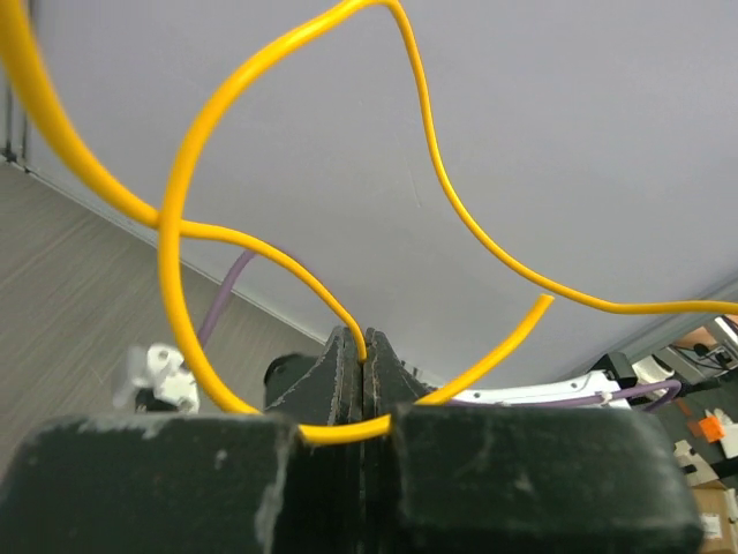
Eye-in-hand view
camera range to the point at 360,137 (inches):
24.6
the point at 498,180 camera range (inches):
24.5
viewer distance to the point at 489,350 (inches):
32.5
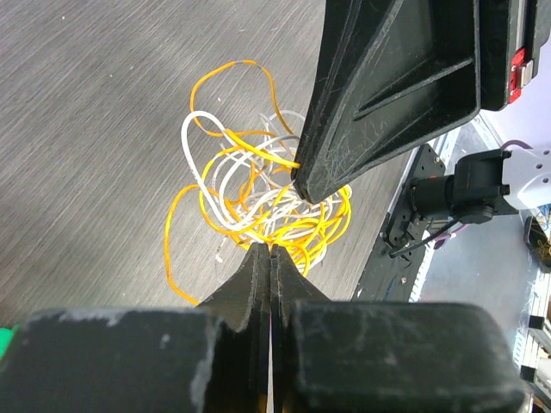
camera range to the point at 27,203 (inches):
10.4
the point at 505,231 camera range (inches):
28.2
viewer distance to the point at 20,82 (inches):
10.6
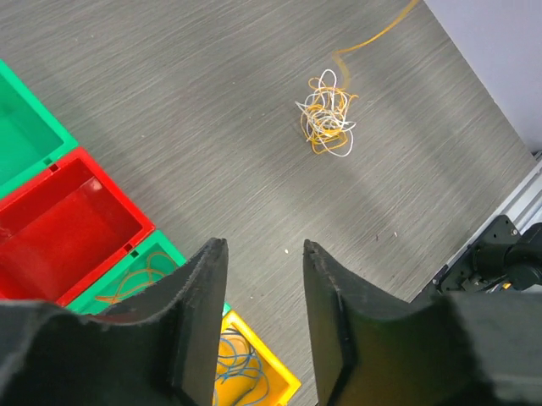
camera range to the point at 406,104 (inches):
22.7
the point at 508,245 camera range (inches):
19.6
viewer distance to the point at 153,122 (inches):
17.9
